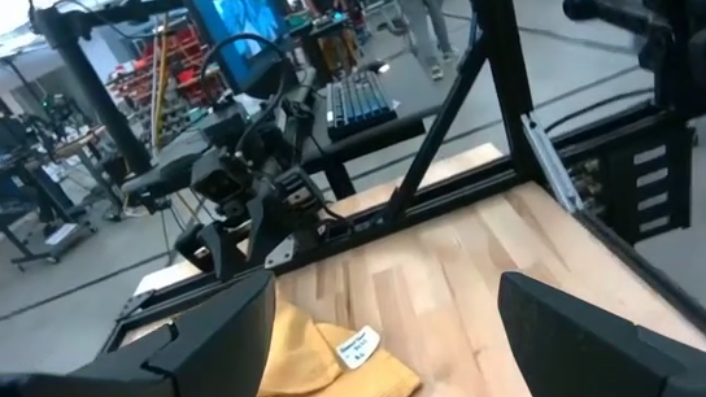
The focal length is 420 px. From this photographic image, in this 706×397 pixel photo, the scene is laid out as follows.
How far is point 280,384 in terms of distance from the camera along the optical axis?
0.447m

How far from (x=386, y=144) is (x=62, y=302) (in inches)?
121.94

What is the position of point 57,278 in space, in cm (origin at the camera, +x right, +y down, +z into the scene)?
(-243.0, 65.7, 338.5)

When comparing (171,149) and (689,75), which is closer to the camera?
(689,75)

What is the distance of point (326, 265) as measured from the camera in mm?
652

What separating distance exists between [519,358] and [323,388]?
39.7 cm

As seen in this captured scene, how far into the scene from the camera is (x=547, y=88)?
288.2cm

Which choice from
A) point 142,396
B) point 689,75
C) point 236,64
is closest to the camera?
point 142,396

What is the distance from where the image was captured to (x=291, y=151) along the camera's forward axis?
1.990 ft

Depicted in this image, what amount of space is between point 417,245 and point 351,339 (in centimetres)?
18.0

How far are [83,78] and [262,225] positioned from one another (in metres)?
0.733

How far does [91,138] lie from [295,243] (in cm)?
421.4

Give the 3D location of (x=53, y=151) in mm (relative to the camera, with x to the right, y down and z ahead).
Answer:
(-2891, -456, 4024)

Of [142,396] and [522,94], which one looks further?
[522,94]

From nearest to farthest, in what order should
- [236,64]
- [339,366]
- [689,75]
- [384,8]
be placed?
[339,366]
[689,75]
[236,64]
[384,8]

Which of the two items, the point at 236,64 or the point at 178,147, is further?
the point at 178,147

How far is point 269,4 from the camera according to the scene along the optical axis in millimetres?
1205

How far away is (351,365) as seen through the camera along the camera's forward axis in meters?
0.459

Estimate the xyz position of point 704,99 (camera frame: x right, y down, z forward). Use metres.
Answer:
(0.488, -0.138, 0.588)

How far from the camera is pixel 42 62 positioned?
4282mm

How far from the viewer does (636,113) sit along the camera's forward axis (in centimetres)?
63.5

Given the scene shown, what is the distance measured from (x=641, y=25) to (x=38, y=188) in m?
4.920

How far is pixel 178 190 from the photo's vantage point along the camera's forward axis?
99.1 cm
